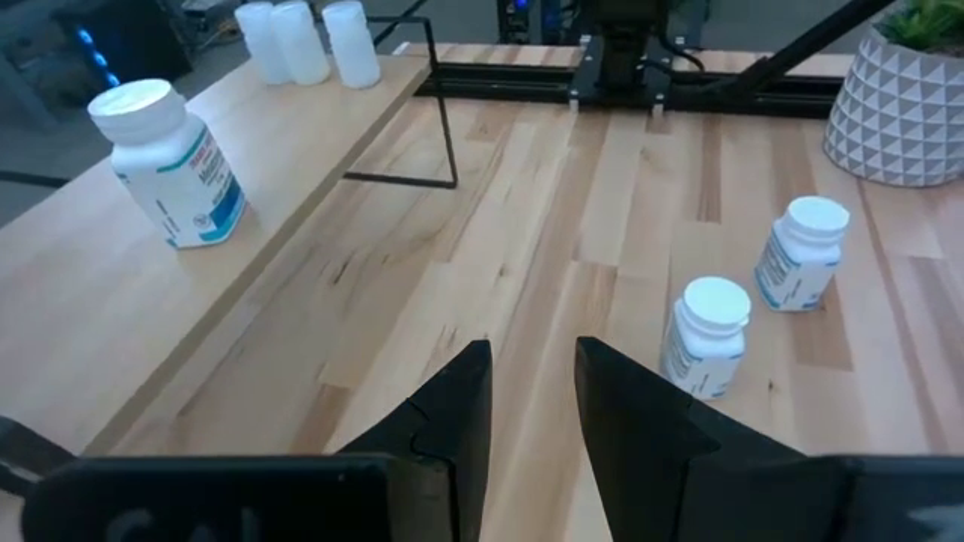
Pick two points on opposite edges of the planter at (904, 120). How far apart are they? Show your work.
Actual size ≈ 12.1 cm
Opposite edges: (884, 182), (927, 54)
Apparent size = √((927 − 884)² + (182 − 54)²) = 135 px
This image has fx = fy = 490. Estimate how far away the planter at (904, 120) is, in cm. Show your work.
Depth = focal length × actual size ÷ apparent size = 490 × 12.1 ÷ 135 = 43.9 cm
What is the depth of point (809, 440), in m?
0.32
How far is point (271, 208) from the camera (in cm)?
31.0
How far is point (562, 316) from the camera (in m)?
0.41
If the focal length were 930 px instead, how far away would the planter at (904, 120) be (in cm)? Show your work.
Depth = focal length × actual size ÷ apparent size = 930 × 12.1 ÷ 135 = 83.4 cm
